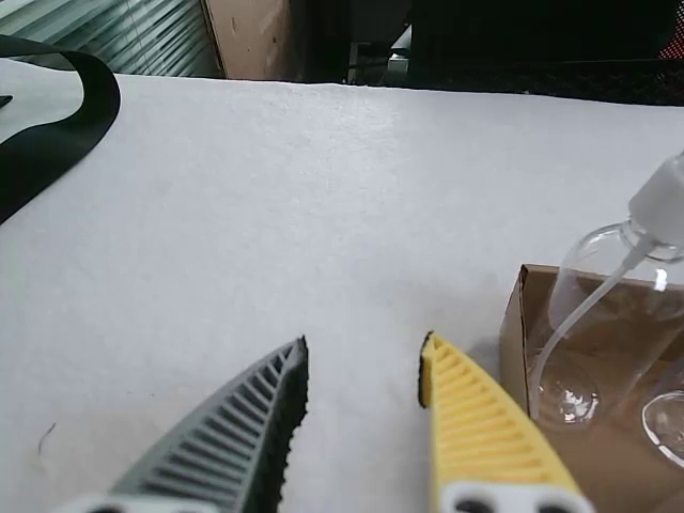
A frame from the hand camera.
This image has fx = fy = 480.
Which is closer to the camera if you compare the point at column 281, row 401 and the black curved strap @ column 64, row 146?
point at column 281, row 401
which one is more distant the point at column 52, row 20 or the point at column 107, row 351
point at column 52, row 20
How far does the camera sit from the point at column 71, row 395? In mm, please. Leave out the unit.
251
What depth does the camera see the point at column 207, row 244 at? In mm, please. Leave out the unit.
328
